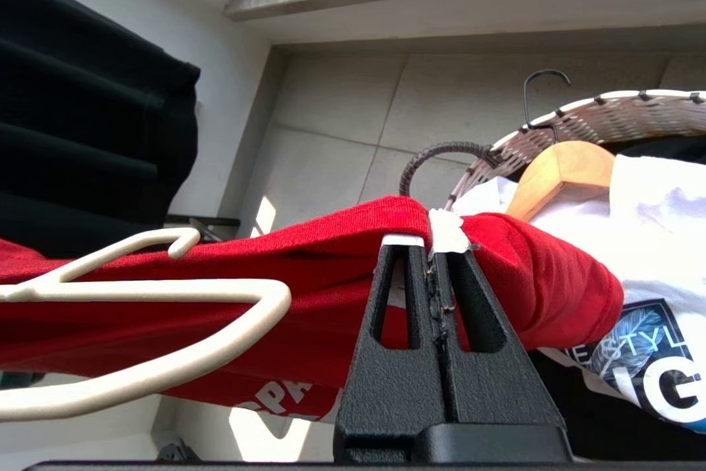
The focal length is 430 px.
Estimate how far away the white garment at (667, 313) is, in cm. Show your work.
Physical span ~ 20.8 cm
Endpoints: (667, 159), (667, 419)
Span in pixels = 419 - 159 = 260 px
Depth = focal length * physical span / span in pixels = 430 * 20.8 / 260 = 34.4 cm
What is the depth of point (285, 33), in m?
1.35
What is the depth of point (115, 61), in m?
0.55
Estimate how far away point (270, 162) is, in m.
1.52
